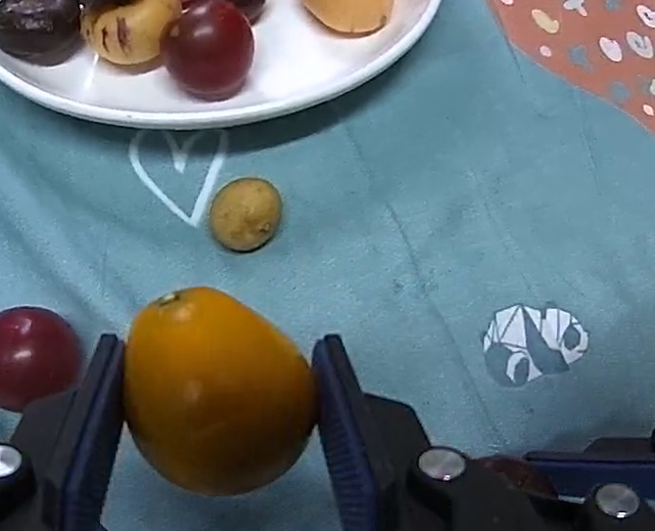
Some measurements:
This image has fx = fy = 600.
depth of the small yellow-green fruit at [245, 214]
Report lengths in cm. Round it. 22 cm
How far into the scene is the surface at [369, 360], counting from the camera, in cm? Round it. 22 cm
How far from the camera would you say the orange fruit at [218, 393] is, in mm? 103 mm
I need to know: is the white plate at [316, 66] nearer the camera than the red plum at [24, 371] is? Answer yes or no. no
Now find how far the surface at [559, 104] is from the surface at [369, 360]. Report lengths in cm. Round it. 17 cm
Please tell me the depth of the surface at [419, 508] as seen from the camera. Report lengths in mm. 80 mm
